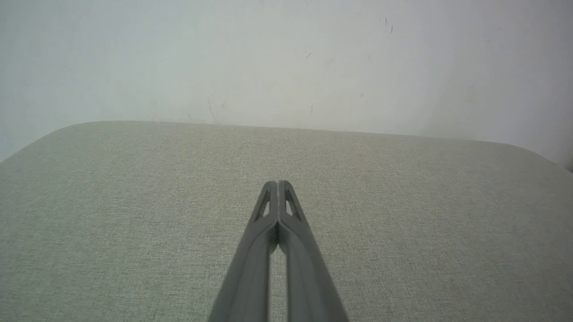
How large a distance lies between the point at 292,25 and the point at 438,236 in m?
0.483

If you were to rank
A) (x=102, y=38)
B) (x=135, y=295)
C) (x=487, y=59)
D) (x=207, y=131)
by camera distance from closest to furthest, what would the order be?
(x=135, y=295), (x=207, y=131), (x=102, y=38), (x=487, y=59)

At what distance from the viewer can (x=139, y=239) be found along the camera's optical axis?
0.203 meters

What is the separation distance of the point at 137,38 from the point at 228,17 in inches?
8.31

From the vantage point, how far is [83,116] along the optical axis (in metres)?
0.573

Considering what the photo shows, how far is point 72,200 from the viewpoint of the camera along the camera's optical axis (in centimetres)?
23.6

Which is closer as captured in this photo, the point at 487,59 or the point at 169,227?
the point at 169,227

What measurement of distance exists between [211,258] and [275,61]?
1.539ft

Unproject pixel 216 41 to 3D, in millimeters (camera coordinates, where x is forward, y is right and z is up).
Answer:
(487, -155, 290)

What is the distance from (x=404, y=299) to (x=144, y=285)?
0.217 m

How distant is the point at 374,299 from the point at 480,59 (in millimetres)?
669

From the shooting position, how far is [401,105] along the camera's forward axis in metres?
0.594

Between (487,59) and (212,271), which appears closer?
(212,271)

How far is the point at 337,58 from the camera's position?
1.701 ft

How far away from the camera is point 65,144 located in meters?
0.346

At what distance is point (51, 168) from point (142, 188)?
6.14 inches

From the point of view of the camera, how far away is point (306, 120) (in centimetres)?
60.7

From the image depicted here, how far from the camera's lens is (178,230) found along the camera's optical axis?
215mm

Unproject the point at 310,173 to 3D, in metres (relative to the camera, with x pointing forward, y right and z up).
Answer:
(0.305, 0.033, -0.003)

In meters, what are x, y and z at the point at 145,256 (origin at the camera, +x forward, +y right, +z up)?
(0.191, -0.125, -0.076)

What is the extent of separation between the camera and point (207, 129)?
1.352 ft

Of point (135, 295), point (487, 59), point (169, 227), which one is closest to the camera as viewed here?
point (135, 295)
